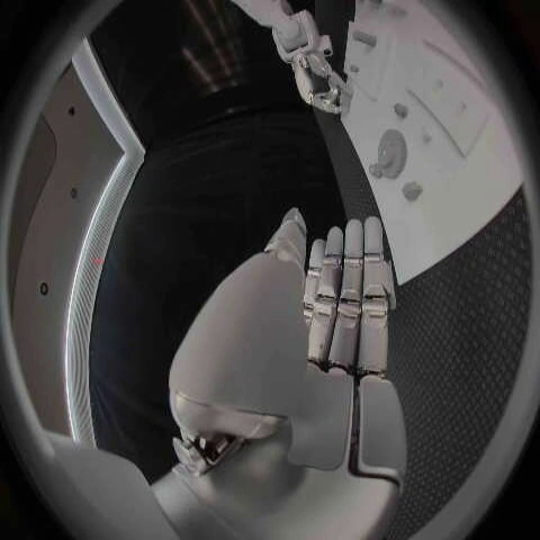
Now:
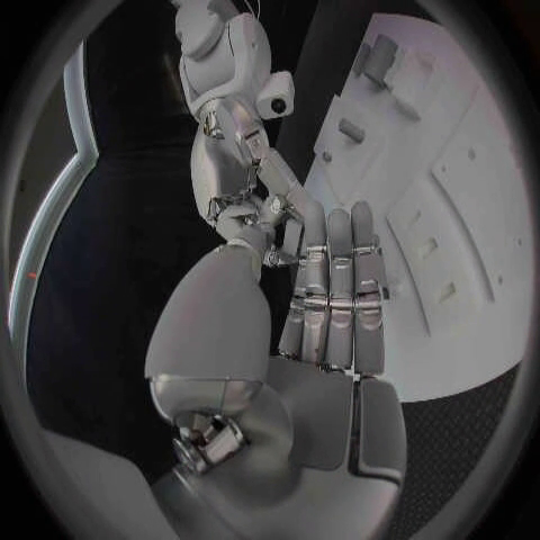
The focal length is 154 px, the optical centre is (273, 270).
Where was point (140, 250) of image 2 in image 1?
[196, 214]
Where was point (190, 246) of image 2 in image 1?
[244, 201]
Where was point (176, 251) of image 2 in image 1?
[230, 207]
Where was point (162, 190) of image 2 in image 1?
[209, 162]
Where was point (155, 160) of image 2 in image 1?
[197, 140]
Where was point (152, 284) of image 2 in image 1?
[211, 239]
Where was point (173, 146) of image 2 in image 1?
[212, 124]
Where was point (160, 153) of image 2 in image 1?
[200, 133]
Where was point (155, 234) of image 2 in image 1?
[209, 198]
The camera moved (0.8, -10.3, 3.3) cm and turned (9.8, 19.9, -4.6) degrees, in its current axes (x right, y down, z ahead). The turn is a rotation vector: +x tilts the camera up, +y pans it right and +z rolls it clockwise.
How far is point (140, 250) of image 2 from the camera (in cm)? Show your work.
Same point in image 1: (196, 214)
Lens distortion: too large to triangulate
Depth by eye ≈ 66.0 cm
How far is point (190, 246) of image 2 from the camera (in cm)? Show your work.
Same point in image 1: (244, 201)
Lens distortion: too large to triangulate
Depth by eye ≈ 76.0 cm
